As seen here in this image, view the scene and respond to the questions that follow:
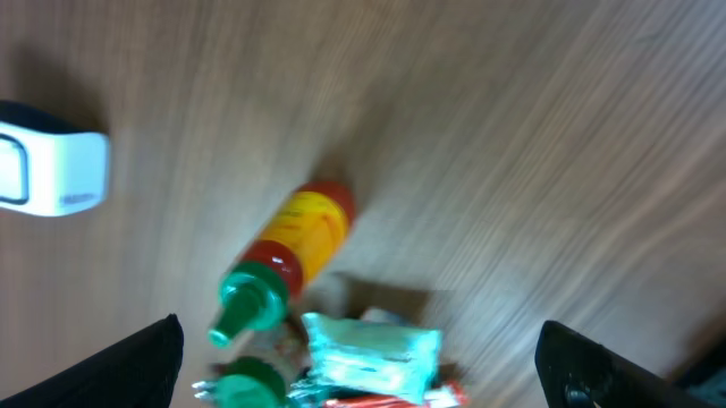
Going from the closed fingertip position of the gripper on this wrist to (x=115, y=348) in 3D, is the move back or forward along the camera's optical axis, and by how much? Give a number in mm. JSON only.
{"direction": "back", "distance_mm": 21}

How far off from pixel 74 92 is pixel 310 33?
0.261 meters

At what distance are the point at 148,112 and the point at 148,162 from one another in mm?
53

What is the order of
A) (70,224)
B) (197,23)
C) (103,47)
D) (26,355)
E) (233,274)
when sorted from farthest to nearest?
(26,355)
(70,224)
(103,47)
(197,23)
(233,274)

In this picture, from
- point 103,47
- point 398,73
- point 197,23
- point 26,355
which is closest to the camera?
point 398,73

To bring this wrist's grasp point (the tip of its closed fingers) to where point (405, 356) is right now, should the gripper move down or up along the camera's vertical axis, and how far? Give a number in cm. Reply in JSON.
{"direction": "down", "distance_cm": 9.8}

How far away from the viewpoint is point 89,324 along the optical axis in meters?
0.497

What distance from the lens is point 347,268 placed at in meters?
0.365

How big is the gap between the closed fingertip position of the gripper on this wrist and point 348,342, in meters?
0.250

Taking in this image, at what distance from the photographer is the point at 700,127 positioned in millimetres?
256

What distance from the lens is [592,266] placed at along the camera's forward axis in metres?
0.308

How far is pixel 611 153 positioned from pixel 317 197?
8.88 inches

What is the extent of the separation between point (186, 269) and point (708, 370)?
0.507 metres

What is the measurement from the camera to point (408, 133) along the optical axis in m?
0.304

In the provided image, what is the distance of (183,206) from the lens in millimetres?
387

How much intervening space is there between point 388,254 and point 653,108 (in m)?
0.233

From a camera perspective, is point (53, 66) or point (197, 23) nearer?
point (197, 23)

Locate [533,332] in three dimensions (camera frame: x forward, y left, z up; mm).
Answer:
(343, -163, -121)

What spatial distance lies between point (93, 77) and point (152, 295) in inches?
9.93

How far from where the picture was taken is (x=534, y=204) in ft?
0.988

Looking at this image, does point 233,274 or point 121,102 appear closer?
point 233,274

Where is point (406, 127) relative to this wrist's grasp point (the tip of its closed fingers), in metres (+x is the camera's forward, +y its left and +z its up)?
(0.209, -0.039, 0.097)

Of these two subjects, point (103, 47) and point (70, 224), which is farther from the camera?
point (70, 224)

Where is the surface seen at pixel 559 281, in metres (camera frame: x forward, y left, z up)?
(0.319, -0.175, -0.069)

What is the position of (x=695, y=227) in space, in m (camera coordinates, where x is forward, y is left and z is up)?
(0.279, -0.258, -0.018)

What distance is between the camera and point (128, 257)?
0.433 metres

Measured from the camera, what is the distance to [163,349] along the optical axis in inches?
3.39
